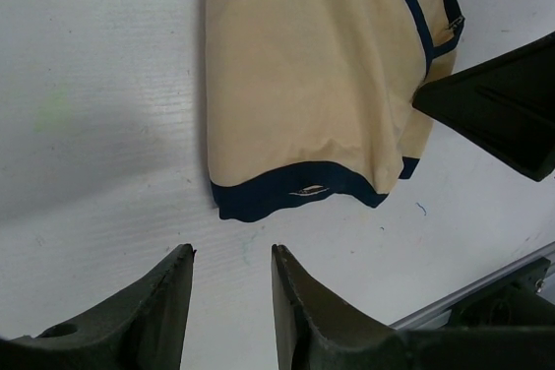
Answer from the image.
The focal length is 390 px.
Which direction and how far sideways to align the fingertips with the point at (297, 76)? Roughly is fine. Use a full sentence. The horizontal offset in the image from the tool tip to the point at (297, 76) is 3 cm to the right.
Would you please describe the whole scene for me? A tan piece of fabric, apparently a garment, with dark navy trim lies on a pale, lightly marked surface. Two black gripper fingers reach in from the bottom of the photo, and another dark, angular object comes in from the right, touching or overlapping the fabric. A dark area is visible past the edge of the surface at the lower right.
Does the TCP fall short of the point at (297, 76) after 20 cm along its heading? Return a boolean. False
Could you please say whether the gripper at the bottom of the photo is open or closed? It is open.
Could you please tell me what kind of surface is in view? It is a flat, pale surface with a few small coloured marks on it.
